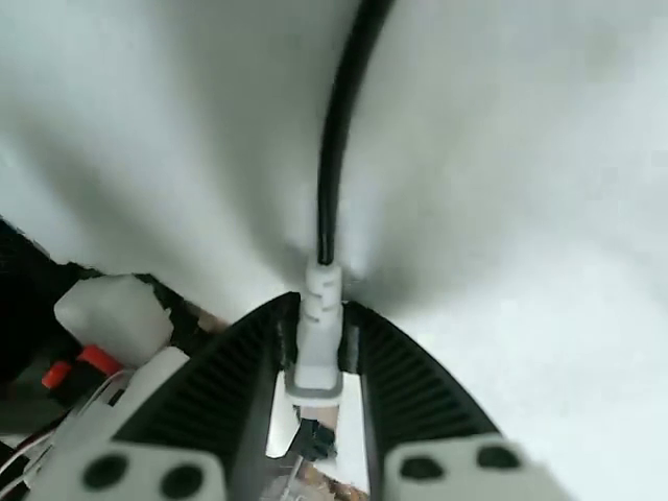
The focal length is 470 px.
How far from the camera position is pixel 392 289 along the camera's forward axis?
0.374 feet

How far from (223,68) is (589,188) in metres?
0.068

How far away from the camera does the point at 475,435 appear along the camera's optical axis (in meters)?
0.083

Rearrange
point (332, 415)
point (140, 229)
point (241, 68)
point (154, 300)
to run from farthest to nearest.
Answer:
point (332, 415), point (154, 300), point (140, 229), point (241, 68)

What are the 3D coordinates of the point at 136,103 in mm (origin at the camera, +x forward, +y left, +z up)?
(105, 46, 33)

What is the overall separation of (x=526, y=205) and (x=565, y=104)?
0.064ft

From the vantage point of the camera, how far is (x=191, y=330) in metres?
0.186

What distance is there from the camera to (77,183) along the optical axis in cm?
13.8

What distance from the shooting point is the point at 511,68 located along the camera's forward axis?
6.8 centimetres

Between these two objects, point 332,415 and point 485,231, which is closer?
point 485,231

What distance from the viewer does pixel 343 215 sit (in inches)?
4.07

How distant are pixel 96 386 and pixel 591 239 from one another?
19.7cm

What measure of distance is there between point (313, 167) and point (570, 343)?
0.067 meters

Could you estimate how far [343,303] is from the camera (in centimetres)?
12.4

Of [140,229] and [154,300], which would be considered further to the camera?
[154,300]

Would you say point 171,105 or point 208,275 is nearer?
point 171,105

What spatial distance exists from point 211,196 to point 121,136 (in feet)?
0.084

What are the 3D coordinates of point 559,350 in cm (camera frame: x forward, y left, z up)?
(10.6, -4.8, -2.2)

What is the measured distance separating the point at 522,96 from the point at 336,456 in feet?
0.653

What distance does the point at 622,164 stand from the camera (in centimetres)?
7.1

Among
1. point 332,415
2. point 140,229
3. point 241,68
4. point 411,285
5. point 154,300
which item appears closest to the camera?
point 241,68

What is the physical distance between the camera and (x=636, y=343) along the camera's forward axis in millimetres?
96

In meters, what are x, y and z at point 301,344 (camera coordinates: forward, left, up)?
(0.122, 0.012, -0.024)
